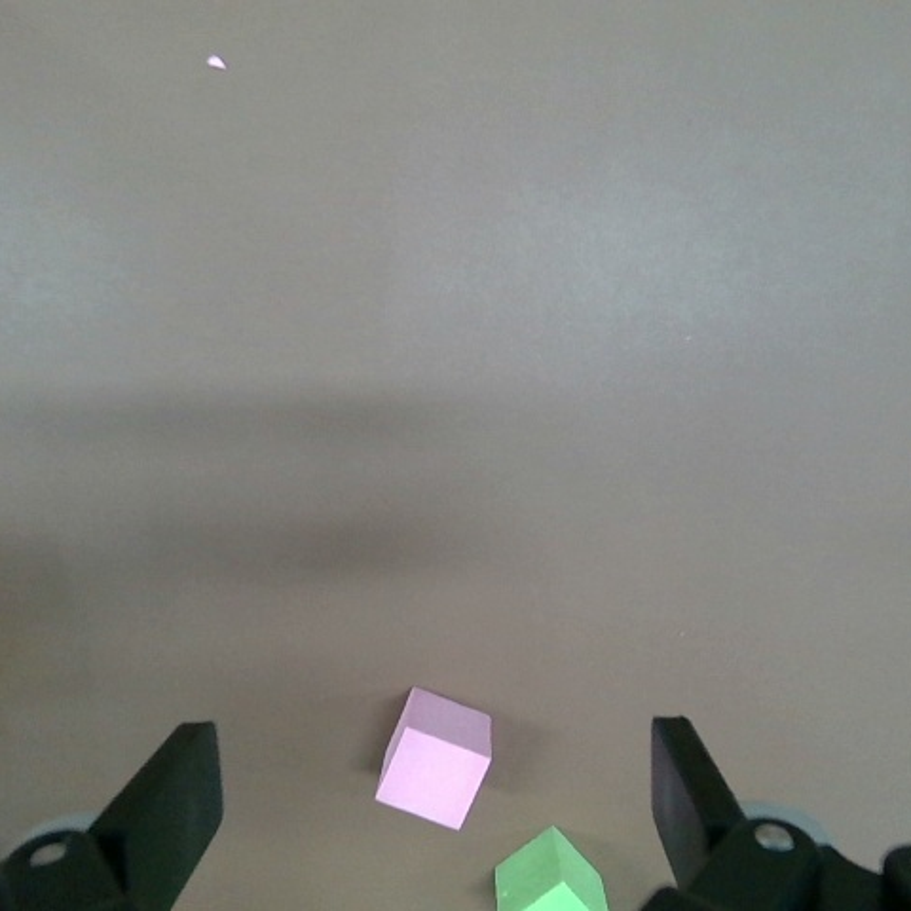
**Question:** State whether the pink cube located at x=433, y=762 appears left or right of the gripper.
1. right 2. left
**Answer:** 2

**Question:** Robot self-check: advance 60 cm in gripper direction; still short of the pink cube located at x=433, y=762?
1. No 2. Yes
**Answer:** 1

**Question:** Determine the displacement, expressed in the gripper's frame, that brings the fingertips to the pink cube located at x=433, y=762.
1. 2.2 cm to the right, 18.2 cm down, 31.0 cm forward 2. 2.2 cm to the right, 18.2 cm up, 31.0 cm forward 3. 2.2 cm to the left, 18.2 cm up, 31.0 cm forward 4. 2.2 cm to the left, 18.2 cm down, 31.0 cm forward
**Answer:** 4

